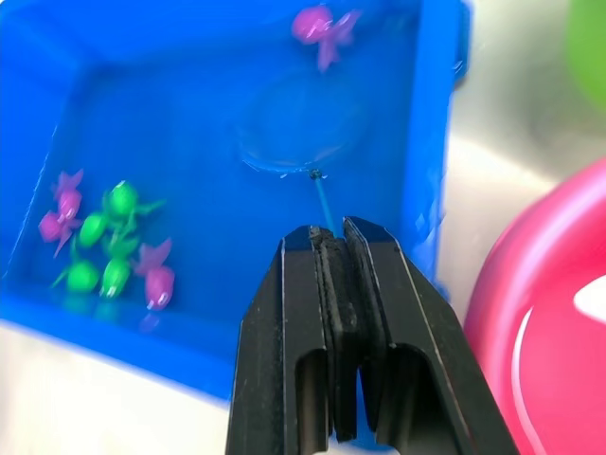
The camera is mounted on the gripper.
Looking from the camera, how much further away is the spot at (44, 193) than the spot at (568, 397) (cm)? Digits only. -> 12.9
Compute the depth of the spot at (172, 297) in camera coordinates. I need it in cm. Digits only. -> 19.9
Is the spot at (365, 378) at less than 9 cm from the camera? True or false? -> True.
From the camera's point of view, which is nearer: the spot at (554, 382) or the spot at (377, 415)? -> spot at (377, 415)
Can you estimate how far the spot at (365, 378) is from the spot at (172, 297) (cm)? Digits only. -> 15.8
Could you estimate how far the spot at (559, 246) is from the camera (cm)? Digits only. -> 9.2
